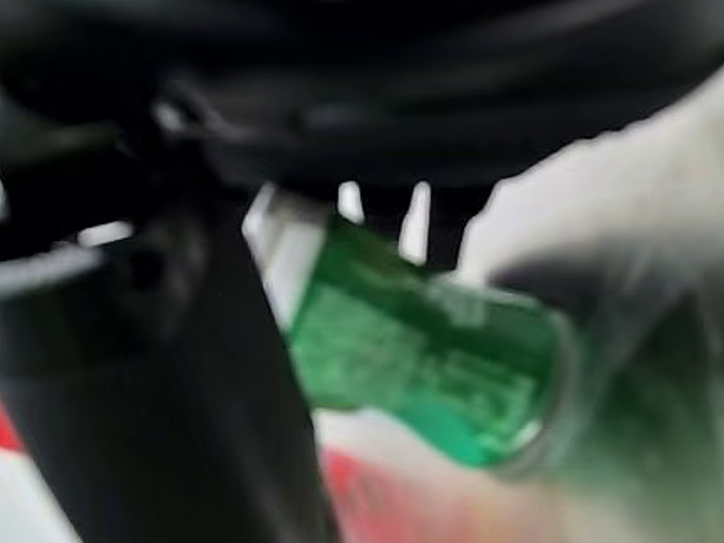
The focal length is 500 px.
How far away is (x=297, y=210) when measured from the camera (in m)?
0.11

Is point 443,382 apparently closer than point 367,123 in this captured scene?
No

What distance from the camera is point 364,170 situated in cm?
7.0

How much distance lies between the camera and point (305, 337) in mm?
110

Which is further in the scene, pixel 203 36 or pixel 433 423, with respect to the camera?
pixel 433 423

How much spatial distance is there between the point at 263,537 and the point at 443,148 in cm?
5.6

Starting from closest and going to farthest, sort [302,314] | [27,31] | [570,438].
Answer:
[27,31]
[302,314]
[570,438]

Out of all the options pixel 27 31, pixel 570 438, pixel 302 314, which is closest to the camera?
pixel 27 31

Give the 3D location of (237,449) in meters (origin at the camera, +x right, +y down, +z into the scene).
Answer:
(-0.015, 0.022, 0.061)

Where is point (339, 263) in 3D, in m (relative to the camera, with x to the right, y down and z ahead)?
(-0.005, -0.002, 0.111)

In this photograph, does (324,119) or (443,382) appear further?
(443,382)

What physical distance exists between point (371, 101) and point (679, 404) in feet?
0.38

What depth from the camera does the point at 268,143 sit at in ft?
0.21

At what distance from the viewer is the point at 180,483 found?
0.06 meters

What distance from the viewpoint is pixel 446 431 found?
12.1cm

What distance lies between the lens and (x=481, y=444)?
12.1 cm

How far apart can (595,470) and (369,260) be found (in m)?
0.09

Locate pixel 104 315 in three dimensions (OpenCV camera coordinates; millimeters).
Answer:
(-24, 4, 49)

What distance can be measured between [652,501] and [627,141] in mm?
127

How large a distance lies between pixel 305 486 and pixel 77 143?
0.171 ft

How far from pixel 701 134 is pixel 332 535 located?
0.15 meters

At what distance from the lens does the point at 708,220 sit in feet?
0.45

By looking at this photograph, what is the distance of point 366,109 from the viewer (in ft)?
0.19
